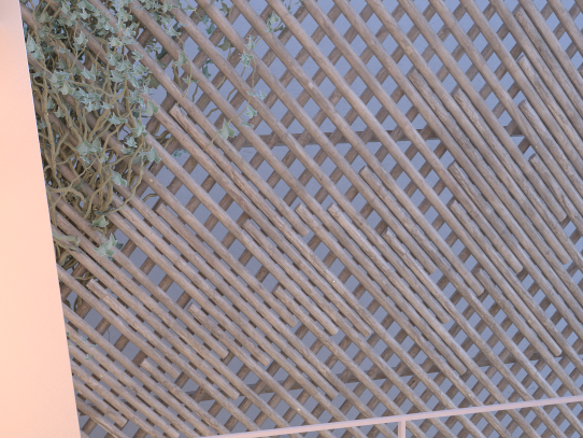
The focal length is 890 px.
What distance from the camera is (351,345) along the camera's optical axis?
4.63m

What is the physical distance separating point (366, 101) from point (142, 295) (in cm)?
98

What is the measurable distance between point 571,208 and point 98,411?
1869 mm

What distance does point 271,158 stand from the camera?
10.5 feet

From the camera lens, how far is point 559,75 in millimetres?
3587

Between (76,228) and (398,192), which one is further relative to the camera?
(398,192)

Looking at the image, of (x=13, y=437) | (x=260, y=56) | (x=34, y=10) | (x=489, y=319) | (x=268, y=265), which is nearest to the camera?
(x=13, y=437)

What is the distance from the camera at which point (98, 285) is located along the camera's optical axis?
2.96 m

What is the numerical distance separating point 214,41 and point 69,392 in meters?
1.97

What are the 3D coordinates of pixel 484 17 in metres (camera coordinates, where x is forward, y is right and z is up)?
(3.48, 0.62, 0.58)

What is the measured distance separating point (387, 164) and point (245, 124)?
1.77m

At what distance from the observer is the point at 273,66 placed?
456cm

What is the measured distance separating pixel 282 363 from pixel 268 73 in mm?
857

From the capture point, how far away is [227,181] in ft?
10.3

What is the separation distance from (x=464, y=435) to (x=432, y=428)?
1.26m

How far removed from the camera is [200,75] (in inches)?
122

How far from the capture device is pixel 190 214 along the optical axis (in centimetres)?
309

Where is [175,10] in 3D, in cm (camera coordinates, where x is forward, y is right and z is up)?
(309, -34, 55)

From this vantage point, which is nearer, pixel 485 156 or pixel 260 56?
pixel 485 156

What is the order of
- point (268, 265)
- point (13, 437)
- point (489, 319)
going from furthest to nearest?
point (489, 319), point (268, 265), point (13, 437)

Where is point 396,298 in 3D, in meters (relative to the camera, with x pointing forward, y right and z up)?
(3.35, 0.37, -0.26)

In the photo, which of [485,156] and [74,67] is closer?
[74,67]

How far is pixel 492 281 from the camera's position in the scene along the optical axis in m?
3.50
